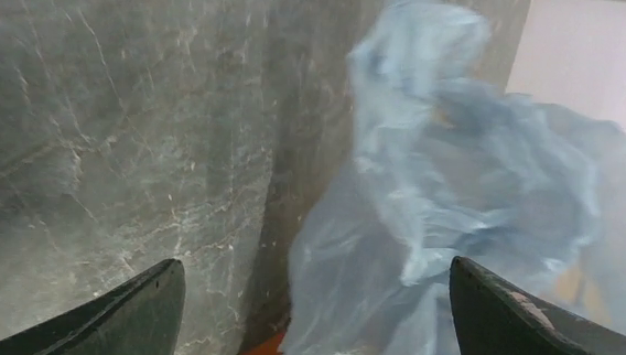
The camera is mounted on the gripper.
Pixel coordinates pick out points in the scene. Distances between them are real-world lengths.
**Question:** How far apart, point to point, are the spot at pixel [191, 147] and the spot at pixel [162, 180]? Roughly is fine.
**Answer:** 18 millimeters

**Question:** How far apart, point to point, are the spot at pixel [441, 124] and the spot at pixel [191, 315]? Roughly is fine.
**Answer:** 146 millimeters

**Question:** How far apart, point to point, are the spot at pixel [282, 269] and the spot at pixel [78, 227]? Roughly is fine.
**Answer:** 148 millimeters

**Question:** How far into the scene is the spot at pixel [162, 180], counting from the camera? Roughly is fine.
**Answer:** 181 millimeters

